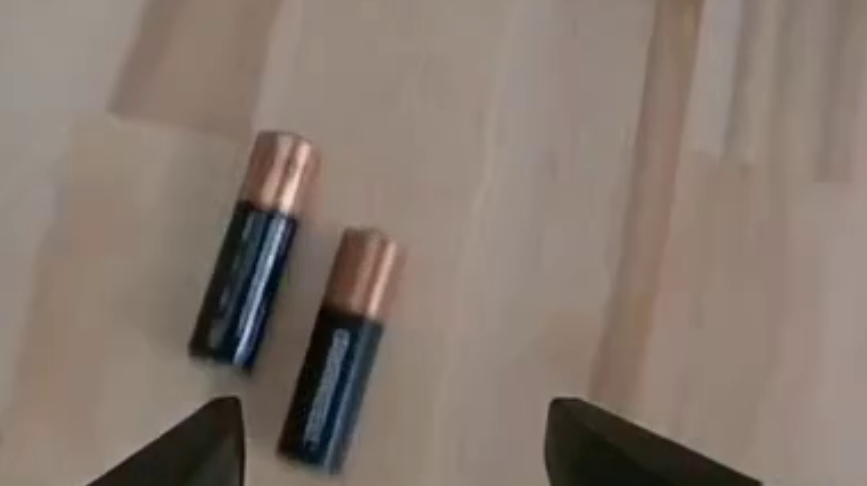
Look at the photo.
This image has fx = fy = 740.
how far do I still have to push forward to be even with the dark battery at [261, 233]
Something like 51 mm.
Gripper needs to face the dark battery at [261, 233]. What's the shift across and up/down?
26 mm left and 15 mm up should do it.
